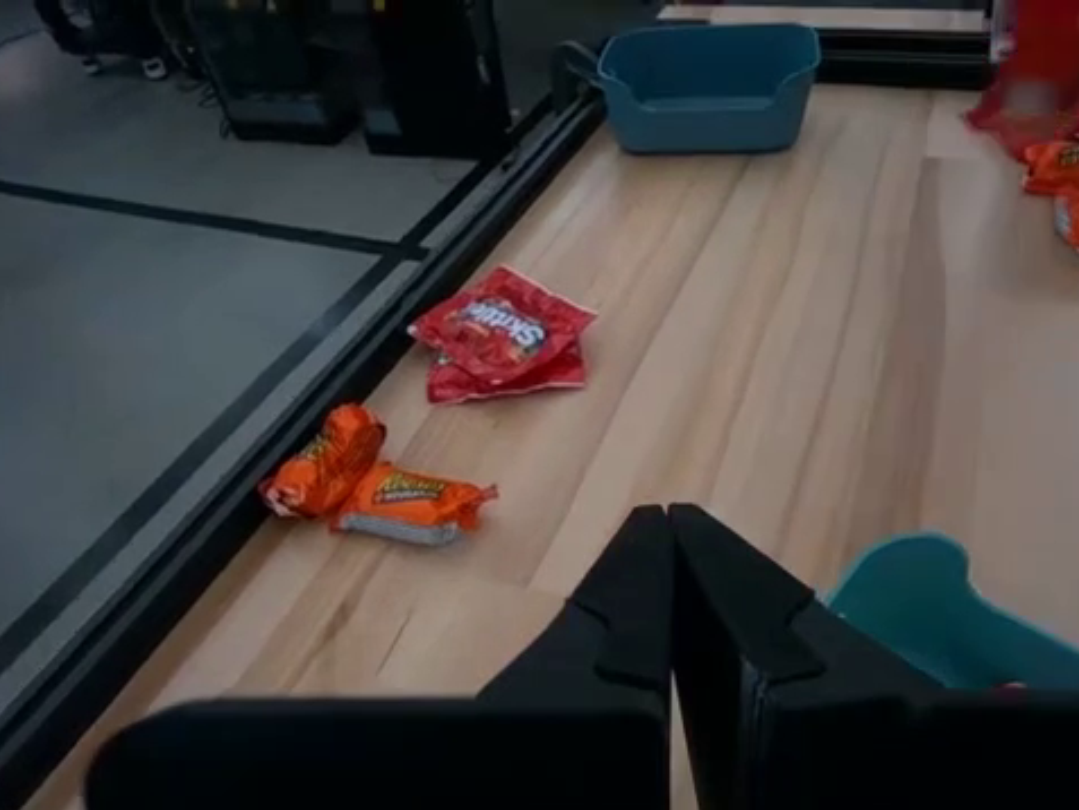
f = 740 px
If this picture were projected onto a translucent screen, which side would the orange pack seen at [308, 487] be on for someone watching from behind it: right or left?
right
If a divider were set up midway between the orange pack seen at [308, 487] and the red pack seen at [505, 324], which compartment would the orange pack seen at [308, 487] end up in, from the camera's view: right or left?
left
